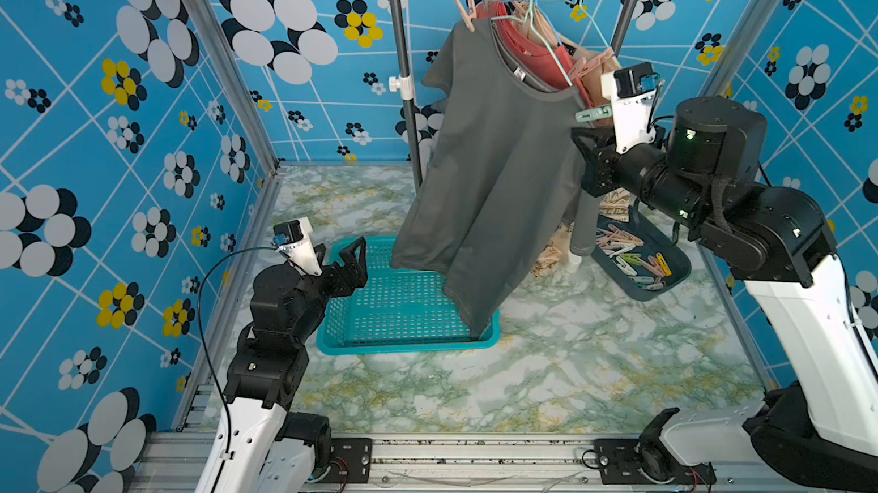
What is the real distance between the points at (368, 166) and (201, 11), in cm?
54.2
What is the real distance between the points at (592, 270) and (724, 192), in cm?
67.4
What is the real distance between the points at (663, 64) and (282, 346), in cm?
102.6
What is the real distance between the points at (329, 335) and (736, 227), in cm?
70.8
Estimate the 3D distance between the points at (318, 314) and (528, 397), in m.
0.467
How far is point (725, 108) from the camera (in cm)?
37.3
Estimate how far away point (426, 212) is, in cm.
91.3
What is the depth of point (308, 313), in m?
0.596
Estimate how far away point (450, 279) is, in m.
0.917
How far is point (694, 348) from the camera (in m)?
0.888
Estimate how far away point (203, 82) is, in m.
0.946
